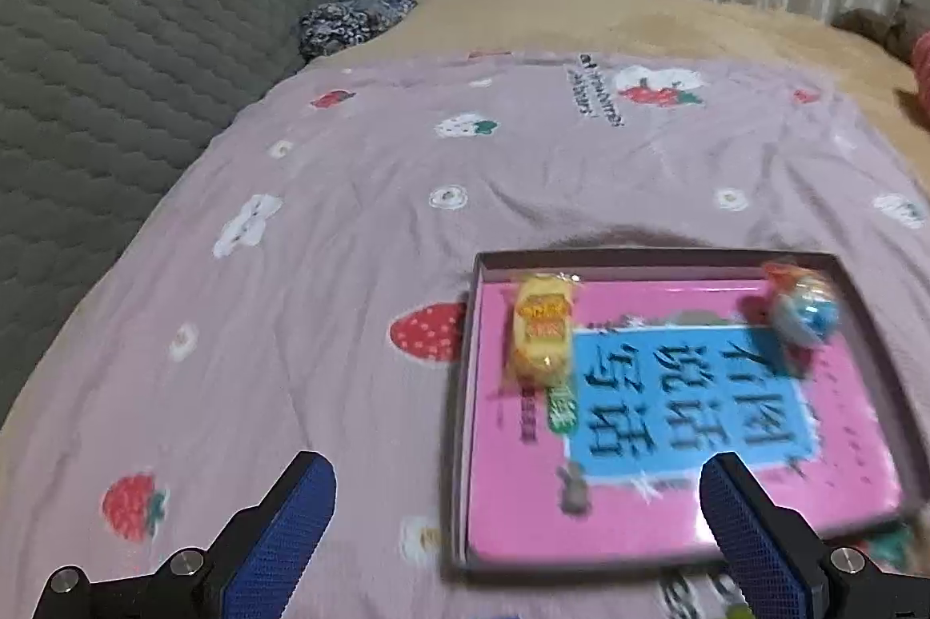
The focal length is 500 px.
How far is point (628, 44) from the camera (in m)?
0.815
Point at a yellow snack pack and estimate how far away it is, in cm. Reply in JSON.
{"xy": [545, 297], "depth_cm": 34.2}
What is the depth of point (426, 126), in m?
0.553
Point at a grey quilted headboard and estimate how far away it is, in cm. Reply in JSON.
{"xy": [171, 27], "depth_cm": 52.9}
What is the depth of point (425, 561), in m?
0.250
